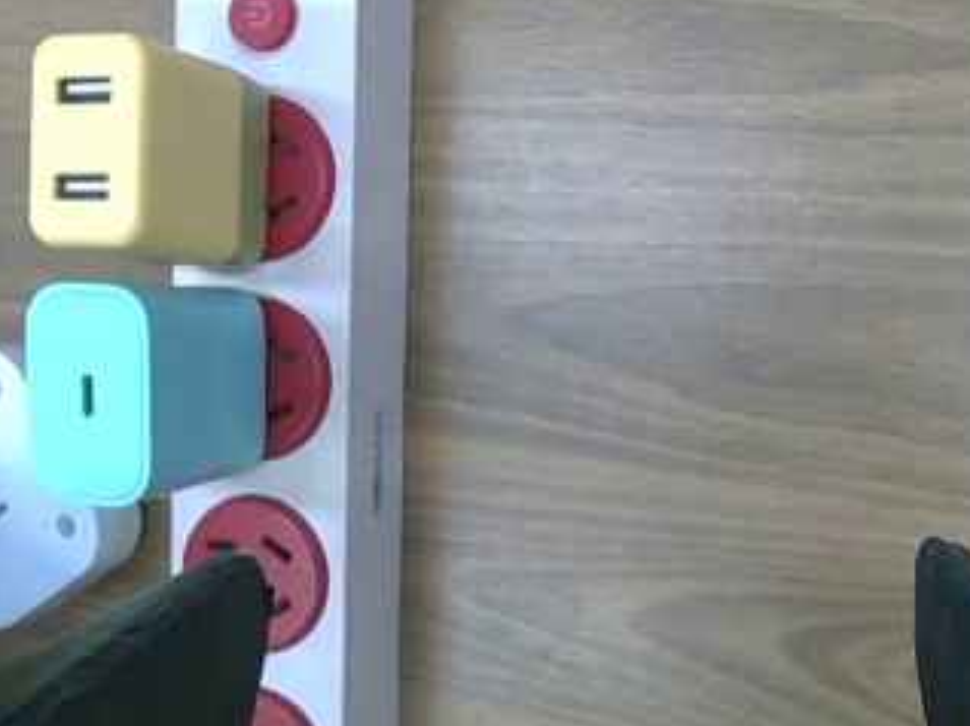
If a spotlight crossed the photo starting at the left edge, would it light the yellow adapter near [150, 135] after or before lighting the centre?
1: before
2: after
1
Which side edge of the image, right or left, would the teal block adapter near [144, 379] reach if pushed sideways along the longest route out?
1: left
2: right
2
